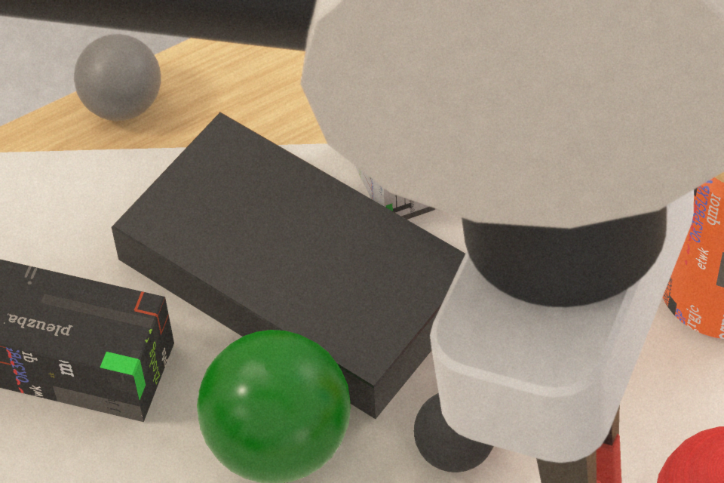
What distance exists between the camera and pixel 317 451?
2.952 feet

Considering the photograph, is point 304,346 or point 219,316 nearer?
point 304,346

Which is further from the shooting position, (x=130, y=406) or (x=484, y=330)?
(x=130, y=406)

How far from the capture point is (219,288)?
0.961 meters

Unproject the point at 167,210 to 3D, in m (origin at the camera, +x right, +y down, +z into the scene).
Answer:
(-0.091, -0.015, 0.986)

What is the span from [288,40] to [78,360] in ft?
1.477

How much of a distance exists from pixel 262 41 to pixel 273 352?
0.407 metres

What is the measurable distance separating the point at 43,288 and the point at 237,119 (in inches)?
6.14

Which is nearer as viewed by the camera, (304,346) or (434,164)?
(434,164)

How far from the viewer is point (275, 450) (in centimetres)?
89.1

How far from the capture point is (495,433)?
23.79 inches

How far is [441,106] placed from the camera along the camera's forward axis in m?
0.488

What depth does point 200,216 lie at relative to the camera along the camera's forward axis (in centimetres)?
98.3

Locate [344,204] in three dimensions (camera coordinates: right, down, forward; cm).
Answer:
(-0.8, -1.7, 98.5)

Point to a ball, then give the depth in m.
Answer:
(117, 77), 1.022 m

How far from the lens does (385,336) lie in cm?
94.4

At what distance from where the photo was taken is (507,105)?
0.485m
